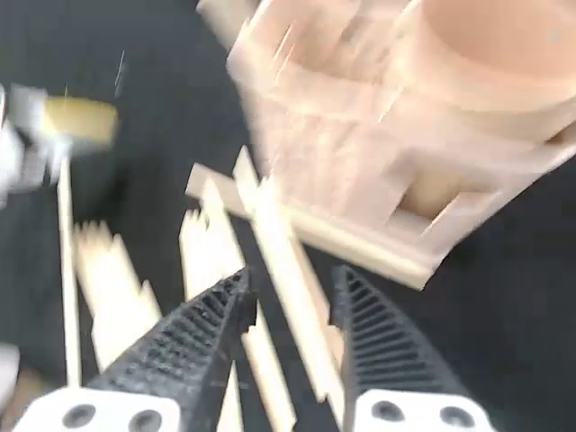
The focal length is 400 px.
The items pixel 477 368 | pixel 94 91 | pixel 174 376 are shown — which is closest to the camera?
pixel 174 376

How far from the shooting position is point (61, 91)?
14.20 inches

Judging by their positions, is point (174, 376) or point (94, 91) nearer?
point (174, 376)

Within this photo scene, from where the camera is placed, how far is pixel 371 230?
0.967ft

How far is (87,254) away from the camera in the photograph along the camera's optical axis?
30.6 cm

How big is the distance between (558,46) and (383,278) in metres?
0.168

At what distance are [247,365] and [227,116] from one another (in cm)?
20.1

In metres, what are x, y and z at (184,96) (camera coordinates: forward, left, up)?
(0.351, 0.098, 0.103)

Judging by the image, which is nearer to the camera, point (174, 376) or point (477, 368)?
point (174, 376)

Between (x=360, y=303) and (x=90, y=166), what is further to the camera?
(x=90, y=166)

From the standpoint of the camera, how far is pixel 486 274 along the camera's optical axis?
28.3cm

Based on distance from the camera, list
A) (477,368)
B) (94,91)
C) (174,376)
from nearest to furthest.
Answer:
(174,376) < (477,368) < (94,91)

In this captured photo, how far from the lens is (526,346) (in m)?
0.267

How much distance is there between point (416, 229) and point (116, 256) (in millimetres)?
218

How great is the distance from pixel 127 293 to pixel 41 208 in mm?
102

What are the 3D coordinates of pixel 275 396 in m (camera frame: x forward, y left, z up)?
(0.256, 0.014, -0.113)

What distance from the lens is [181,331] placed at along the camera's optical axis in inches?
3.91

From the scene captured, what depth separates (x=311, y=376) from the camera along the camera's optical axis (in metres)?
0.261

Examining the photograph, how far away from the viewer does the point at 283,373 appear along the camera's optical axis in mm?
261

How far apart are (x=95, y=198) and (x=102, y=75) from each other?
0.397 ft

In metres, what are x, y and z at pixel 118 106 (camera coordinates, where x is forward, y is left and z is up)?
(0.353, 0.155, 0.095)

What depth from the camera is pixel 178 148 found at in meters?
0.334

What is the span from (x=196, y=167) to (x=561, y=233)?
279 mm
